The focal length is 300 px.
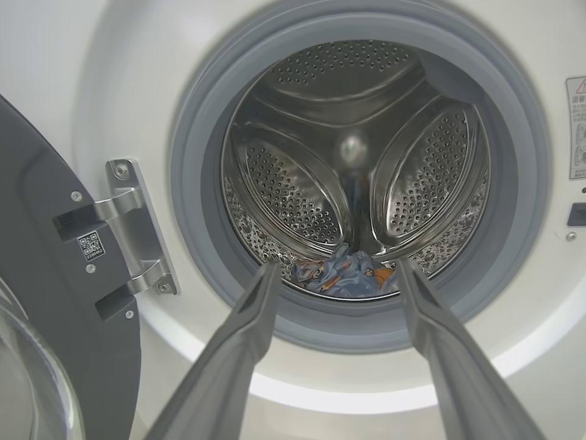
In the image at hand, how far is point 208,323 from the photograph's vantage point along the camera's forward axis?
13.77 inches

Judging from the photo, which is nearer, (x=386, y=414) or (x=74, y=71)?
(x=74, y=71)

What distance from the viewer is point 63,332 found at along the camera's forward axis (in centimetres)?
23.6

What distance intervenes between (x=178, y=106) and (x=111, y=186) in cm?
10.3

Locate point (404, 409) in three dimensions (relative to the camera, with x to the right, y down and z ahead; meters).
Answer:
(0.141, 0.242, 0.357)

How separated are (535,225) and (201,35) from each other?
0.32 meters

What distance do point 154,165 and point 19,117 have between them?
9.3cm

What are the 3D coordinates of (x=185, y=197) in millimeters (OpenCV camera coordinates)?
(-97, -20, 292)

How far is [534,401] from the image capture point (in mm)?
301

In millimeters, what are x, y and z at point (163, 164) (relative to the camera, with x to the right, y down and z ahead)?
(-113, -49, 283)

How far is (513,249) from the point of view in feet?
0.84

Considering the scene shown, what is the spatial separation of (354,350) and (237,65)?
312 mm

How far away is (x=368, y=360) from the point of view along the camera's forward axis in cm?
33.9

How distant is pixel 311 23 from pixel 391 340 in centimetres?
31.6

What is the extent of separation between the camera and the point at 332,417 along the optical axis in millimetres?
379

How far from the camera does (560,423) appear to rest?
31.1cm

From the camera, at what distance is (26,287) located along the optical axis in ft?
0.71

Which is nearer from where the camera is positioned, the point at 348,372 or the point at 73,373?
the point at 73,373

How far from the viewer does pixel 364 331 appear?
33.9 cm

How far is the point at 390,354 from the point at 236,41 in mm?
336
